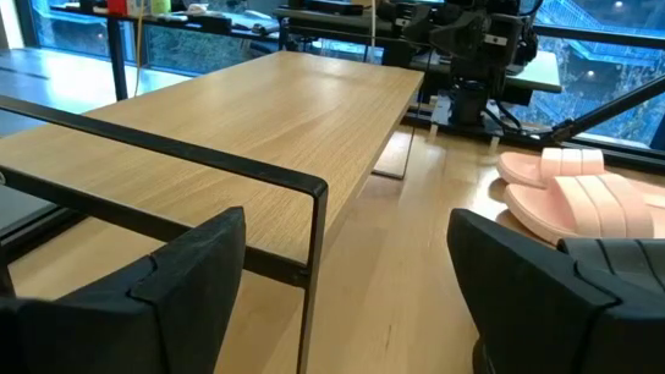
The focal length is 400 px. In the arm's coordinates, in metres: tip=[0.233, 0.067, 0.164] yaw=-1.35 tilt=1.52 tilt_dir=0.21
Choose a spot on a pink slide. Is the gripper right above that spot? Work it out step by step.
Pink slide: at (594, 207)
Where the gripper would land: below the picture
Gap right in the picture: about 0.289 m
Gap up in the picture: about 0.257 m
Picture right, in the arm's axes = (cos(yaw), sin(yaw)) = (cos(-1.35), sin(-1.35)) = (0.219, -0.976)
Picture up, in the arm's axes = (-sin(yaw), cos(yaw)) = (0.976, 0.219)
Move = gap right * picture right + gap up * picture up = 0.289 * (0.219, -0.976) + 0.257 * (0.976, 0.219) = (0.314, -0.226) m
Target = tip + move = (0.233, 0.067) + (0.314, -0.226) = (0.547, -0.159) m
Distance to move = sqrt(0.314^2 + (-0.226)^2) = 0.387 m
Lined up (within 0.02 m)? 0.387 >= 0.02, so no
